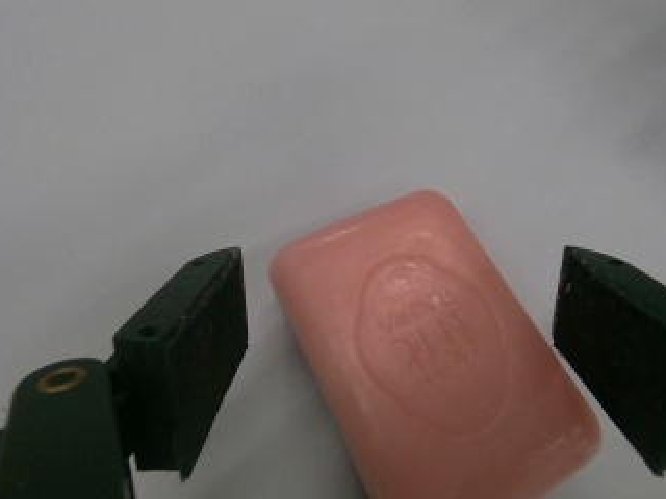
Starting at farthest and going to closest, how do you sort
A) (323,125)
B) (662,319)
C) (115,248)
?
(323,125) > (115,248) > (662,319)

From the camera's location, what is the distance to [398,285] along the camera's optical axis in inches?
4.27

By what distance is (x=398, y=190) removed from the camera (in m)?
0.151

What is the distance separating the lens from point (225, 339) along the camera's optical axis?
3.41 inches

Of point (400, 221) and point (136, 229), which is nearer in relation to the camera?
point (400, 221)

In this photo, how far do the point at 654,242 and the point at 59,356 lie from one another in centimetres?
18.5

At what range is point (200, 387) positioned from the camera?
76 millimetres

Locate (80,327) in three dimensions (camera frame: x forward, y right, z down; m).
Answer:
(0.130, -0.071, 0.022)

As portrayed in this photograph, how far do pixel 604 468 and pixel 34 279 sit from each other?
6.68 inches

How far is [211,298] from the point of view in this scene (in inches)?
3.18

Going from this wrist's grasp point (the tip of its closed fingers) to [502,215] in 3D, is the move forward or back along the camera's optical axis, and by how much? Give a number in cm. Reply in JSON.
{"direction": "forward", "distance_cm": 3.4}

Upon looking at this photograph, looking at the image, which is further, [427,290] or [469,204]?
[469,204]

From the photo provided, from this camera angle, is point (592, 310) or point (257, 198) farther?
point (257, 198)

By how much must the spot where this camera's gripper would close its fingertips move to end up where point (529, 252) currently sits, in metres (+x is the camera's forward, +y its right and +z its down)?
(0.029, 0.048, -0.007)

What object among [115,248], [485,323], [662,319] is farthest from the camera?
[115,248]

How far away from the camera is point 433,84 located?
17.1cm

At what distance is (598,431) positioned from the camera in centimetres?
9.8

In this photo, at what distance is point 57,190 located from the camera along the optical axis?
149 millimetres

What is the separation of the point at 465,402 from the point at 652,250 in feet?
0.311

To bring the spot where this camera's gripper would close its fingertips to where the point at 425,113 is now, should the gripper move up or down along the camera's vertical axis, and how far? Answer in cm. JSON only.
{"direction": "up", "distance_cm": 5.8}

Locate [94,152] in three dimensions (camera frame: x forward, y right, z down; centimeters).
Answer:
(15.5, -8.0, -3.3)

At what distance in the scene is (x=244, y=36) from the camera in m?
0.179

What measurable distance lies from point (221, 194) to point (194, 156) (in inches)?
0.71

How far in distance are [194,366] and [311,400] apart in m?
0.056

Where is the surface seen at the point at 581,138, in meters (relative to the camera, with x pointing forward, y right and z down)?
(0.161, 0.092, -0.041)

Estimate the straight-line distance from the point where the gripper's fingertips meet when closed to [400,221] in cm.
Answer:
1.5

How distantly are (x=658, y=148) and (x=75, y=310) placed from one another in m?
0.203
